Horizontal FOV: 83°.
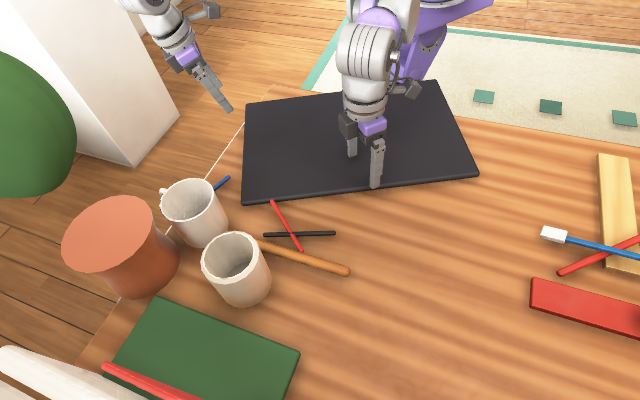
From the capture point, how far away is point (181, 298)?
1.957ft

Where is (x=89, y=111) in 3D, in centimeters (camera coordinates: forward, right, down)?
(155.6, -99.4, -38.2)

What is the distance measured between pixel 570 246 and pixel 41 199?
215.1 cm

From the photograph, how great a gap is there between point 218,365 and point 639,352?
0.58 meters

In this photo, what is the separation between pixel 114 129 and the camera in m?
1.68

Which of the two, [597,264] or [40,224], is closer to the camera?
[597,264]

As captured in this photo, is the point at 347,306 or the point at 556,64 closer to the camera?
the point at 347,306

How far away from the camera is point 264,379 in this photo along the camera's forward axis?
0.50m

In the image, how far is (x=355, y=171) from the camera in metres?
0.70

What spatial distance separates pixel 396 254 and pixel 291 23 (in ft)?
7.88

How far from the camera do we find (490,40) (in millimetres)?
2216

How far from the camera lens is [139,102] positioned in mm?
1776

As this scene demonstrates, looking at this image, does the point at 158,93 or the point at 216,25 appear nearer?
the point at 158,93

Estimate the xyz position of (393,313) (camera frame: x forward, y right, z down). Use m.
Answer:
(0.552, 0.112, 0.174)

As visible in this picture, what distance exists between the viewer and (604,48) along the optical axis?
6.771ft

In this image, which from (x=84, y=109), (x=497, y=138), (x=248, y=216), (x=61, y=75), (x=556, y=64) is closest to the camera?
(x=248, y=216)

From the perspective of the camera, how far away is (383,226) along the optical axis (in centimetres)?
64.3

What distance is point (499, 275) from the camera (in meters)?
0.57

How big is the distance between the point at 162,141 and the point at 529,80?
2.03 meters

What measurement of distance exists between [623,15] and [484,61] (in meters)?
1.03

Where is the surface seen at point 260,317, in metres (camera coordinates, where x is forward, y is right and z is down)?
(0.566, -0.093, 0.184)

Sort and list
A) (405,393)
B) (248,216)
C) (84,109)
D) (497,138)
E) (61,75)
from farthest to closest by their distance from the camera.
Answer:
(84,109)
(61,75)
(497,138)
(248,216)
(405,393)

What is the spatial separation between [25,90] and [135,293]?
1.165 feet
